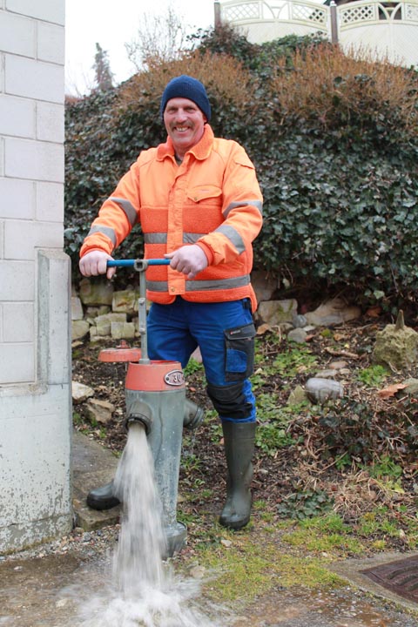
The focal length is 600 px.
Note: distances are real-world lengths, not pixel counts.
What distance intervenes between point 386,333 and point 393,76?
122 inches

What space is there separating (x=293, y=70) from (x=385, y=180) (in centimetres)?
254

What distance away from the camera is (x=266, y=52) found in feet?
32.0

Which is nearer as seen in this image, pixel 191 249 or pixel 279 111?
pixel 191 249

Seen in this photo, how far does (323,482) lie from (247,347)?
0.95m

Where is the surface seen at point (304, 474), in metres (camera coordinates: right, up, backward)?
(0.49, -0.83, -3.12)

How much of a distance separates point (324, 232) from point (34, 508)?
325cm

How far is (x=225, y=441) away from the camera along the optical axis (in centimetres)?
278

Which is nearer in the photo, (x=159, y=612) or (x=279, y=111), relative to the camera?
(x=159, y=612)

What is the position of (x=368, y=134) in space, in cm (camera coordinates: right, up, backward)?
(149, 167, -563)

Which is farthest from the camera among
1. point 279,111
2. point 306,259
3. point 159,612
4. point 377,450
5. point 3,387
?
point 279,111

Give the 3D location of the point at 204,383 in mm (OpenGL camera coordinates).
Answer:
(-35, -508, -4383)

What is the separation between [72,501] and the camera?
268cm

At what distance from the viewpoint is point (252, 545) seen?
8.32 feet

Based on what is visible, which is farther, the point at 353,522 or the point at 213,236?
the point at 353,522

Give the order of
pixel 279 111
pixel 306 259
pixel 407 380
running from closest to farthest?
pixel 407 380, pixel 306 259, pixel 279 111

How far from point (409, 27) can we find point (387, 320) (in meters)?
9.85

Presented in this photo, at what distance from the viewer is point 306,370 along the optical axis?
14.4 feet

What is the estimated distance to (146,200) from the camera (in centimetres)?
262

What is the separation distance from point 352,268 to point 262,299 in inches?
32.7

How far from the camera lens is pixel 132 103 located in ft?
20.3

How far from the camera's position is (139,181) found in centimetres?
266

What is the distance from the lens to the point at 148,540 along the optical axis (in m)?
2.28
